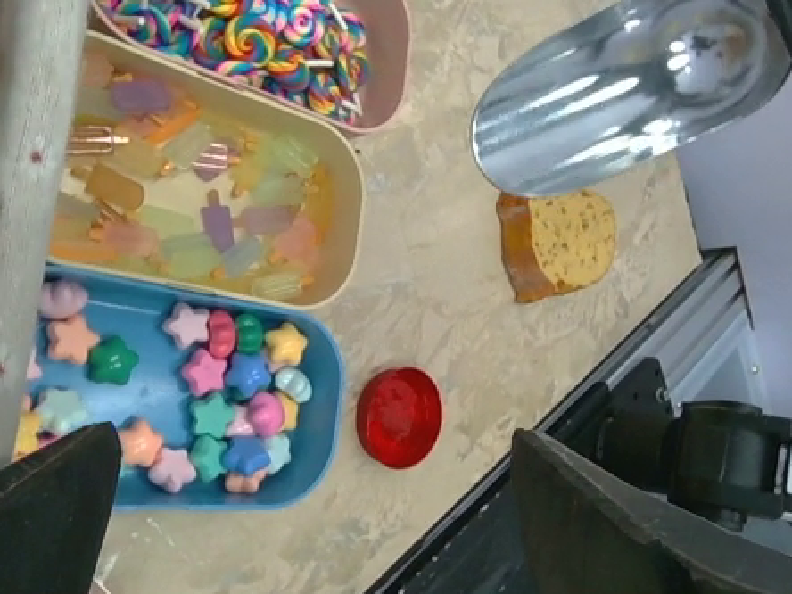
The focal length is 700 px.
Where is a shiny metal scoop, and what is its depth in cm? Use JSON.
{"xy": [685, 57], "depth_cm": 25.0}
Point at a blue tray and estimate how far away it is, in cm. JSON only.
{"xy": [131, 311], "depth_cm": 34.0}
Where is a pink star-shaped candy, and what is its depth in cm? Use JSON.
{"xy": [173, 471], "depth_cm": 34.2}
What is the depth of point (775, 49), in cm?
23.5
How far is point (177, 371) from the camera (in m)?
0.356
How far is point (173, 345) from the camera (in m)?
0.355
